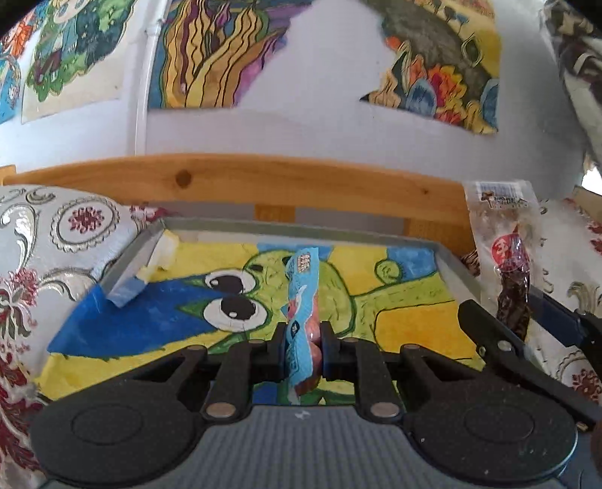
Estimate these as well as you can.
Point (159, 313) and point (422, 158): which is further from the camera?
Answer:
point (422, 158)
What's the length of the vector from point (112, 356) to point (532, 201) in m? A rough figure will do.
Answer:
about 0.31 m
I'm trying to tell which is farther from the camera, point (70, 291) or point (176, 55).
Answer:
point (176, 55)
Tell me the distance between point (176, 55) and point (422, 158). In m, please. A rough figure will do.
Answer:
about 0.38 m
How much more distant from the viewpoint is point (119, 129) than point (112, 356) in m? A rough figure will do.
Answer:
about 0.15 m
